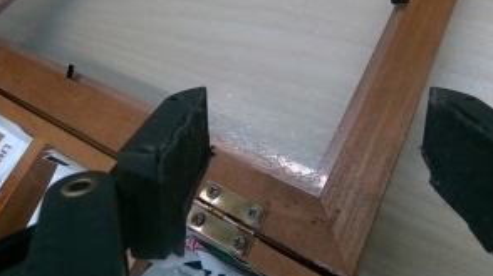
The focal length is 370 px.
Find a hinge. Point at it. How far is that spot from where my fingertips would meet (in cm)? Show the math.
Where the fingertips would meet: pixel (313, 114), depth ≈ 11.2 cm
Hinge: pixel (227, 218), depth ≈ 11.3 cm
Ahead = object depth - fingertip depth = 11.3 - 11.2 = 0.1 cm
Right of the fingertips ≈ -2.7 cm
Down from the fingertips ≈ 3.2 cm
Distance = √(ahead² + right² + down²) = √(0.1² + (-2.7)² + 3.2²) = 4.2 cm
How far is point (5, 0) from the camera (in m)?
0.213
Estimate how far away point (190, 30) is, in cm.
21.5
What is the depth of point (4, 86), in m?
0.166
